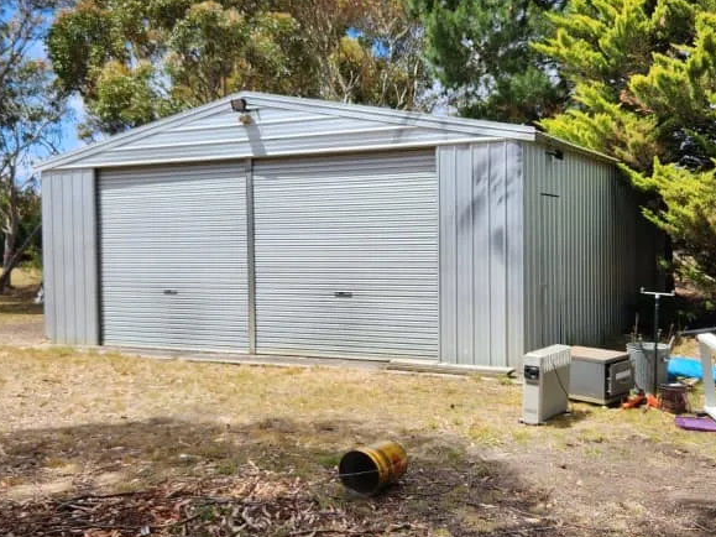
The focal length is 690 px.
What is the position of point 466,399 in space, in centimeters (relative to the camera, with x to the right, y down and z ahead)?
(108, 129, 675)

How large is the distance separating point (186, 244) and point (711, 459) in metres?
7.50

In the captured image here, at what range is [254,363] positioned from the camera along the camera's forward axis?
9.10m

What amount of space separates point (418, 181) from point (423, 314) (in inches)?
65.1

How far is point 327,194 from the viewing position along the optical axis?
9.10 m

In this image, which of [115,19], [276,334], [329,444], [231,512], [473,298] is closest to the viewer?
[231,512]

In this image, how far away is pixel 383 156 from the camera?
8.70 metres

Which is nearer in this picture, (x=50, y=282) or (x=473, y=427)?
(x=473, y=427)

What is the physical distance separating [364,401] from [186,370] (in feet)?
9.78

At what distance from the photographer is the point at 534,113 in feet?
52.2

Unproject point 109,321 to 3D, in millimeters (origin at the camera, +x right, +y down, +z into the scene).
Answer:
(-3847, 818, 10741)

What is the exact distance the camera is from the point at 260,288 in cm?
960

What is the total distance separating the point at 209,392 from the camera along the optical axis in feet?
23.8

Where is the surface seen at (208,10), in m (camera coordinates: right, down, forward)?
(-3.96, -6.84, 18.46)

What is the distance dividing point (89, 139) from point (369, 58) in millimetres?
10196

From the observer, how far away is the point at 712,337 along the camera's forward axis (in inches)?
216

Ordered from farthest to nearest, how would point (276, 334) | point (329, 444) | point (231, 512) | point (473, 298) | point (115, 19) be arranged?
point (115, 19) > point (276, 334) > point (473, 298) > point (329, 444) > point (231, 512)

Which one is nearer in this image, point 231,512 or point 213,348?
point 231,512

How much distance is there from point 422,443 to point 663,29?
8.67 m

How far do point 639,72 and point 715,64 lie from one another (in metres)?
2.03

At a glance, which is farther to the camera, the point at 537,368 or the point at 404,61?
the point at 404,61

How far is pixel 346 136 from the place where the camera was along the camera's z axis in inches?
347

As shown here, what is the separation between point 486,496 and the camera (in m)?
4.07
